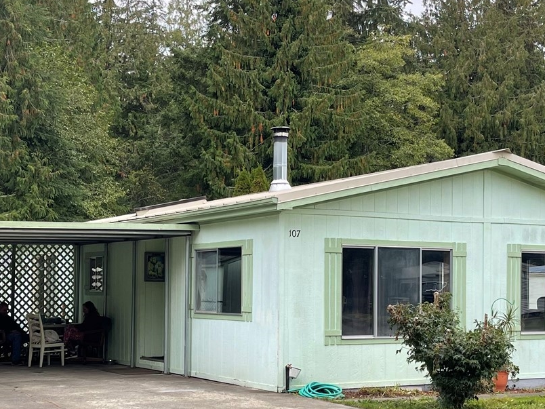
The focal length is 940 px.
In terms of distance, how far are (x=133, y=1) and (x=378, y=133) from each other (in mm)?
14888

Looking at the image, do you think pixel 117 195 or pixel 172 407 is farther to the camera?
pixel 117 195

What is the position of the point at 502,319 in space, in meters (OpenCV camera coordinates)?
(3.02, 1.51, 12.24)

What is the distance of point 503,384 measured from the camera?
13.5 meters

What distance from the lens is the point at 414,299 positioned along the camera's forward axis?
13.2 metres

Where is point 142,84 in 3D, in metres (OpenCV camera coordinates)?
(-5.38, -4.94, 39.58)

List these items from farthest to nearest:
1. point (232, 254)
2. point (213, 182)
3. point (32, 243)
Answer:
point (213, 182), point (32, 243), point (232, 254)

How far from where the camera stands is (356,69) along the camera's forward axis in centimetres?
3492

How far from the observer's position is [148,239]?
1607 cm

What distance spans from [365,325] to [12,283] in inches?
348

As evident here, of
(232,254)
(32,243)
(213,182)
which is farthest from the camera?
(213,182)

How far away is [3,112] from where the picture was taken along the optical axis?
28.3 meters

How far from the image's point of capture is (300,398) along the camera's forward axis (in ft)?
38.8

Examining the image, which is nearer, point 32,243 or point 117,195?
point 32,243

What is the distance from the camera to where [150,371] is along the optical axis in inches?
611

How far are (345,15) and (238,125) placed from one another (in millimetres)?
9010

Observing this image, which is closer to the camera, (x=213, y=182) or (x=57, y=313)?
(x=57, y=313)

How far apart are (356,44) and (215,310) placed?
83.1 feet

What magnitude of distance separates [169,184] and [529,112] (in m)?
14.4

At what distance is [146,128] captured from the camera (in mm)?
35859

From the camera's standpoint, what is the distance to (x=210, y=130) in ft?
104

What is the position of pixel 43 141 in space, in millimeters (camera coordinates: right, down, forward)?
(-7421, -2019, 30771)

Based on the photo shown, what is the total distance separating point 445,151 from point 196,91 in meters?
9.28
